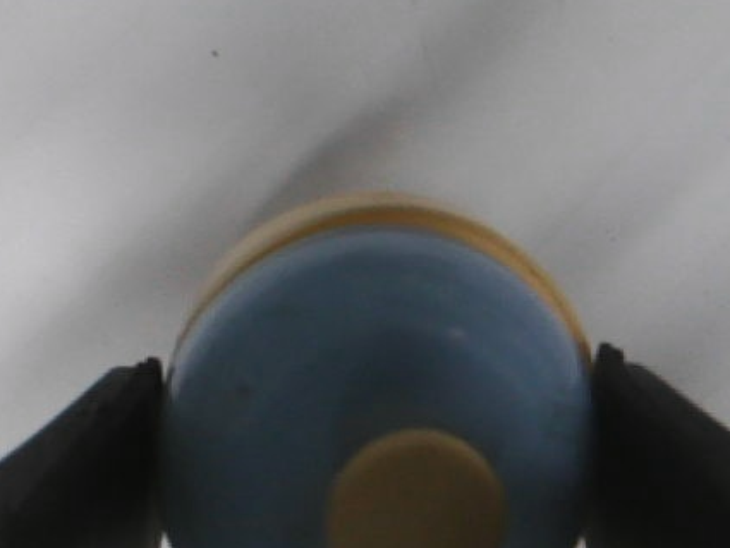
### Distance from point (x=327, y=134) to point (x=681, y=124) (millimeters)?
About 81 mm.

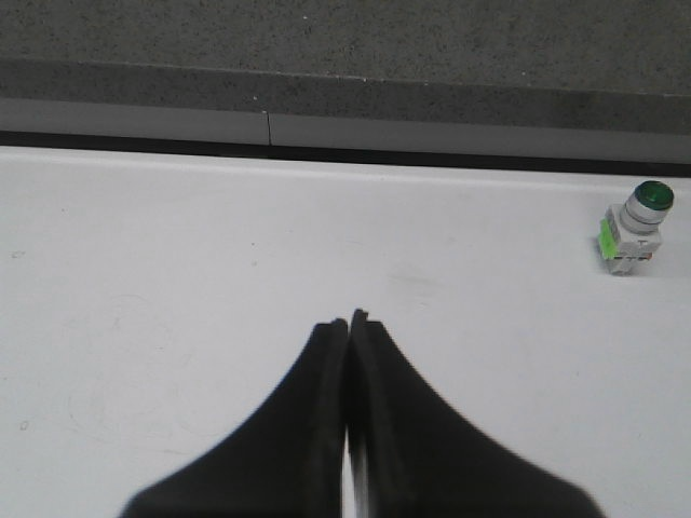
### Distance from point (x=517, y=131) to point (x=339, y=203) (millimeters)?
About 168 mm.

